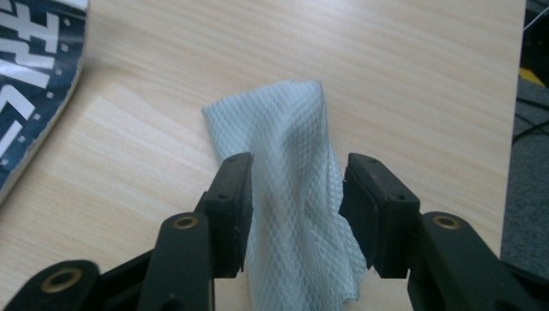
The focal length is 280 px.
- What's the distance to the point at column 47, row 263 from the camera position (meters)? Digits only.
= 0.13
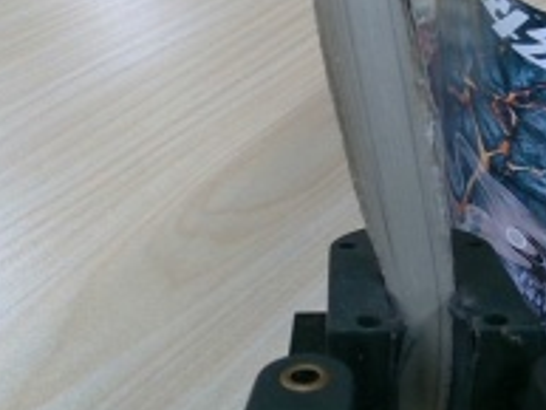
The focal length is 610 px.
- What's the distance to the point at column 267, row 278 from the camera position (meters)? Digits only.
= 0.20
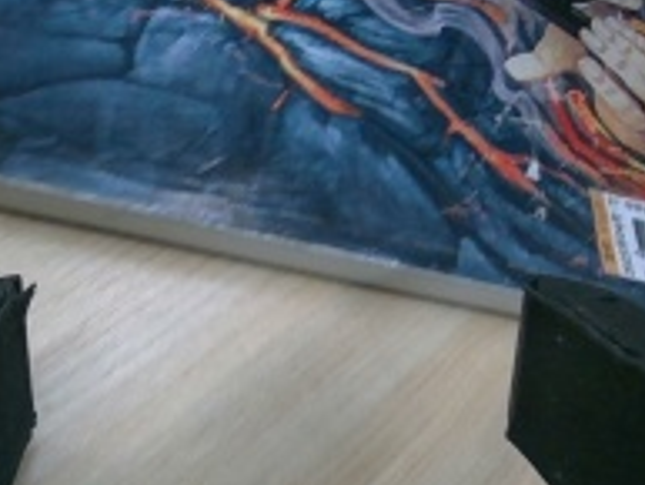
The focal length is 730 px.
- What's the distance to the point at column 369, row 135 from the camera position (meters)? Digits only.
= 0.14
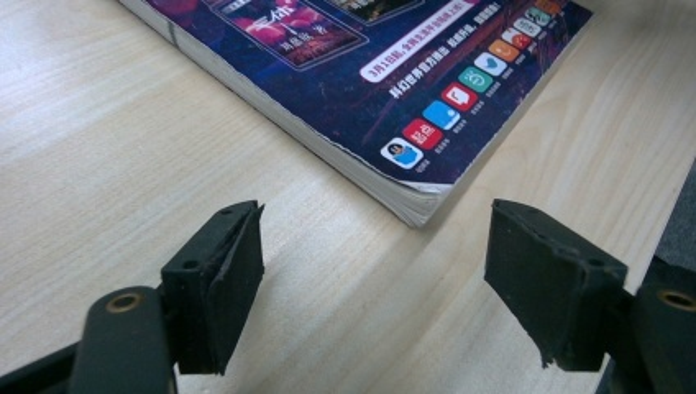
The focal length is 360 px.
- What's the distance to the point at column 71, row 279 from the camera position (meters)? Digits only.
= 0.11
